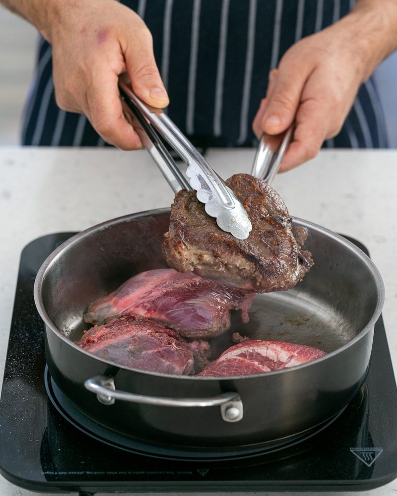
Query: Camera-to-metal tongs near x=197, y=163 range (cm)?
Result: 74.9 cm
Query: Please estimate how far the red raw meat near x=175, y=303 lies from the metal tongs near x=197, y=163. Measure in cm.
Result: 13.1 cm
